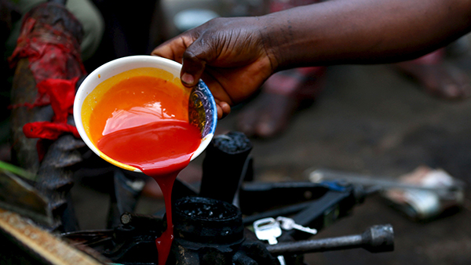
The distance from the camera to the machinery part at pixel (x=352, y=241) is 513 mm.
In the comparison between the key at pixel (x=293, y=225) and the metal tool at pixel (x=375, y=181), the closer to the camera is the key.
The machinery part at pixel (x=352, y=241) and the metal tool at pixel (x=375, y=181) sit about 501 mm from each other.
Measured in 3D, the distance from the white bowl at pixel (x=163, y=71) to the key at pixel (x=293, y=225) is 205 mm.
The photo places the white bowl at pixel (x=163, y=71) at a depth of 540 mm.
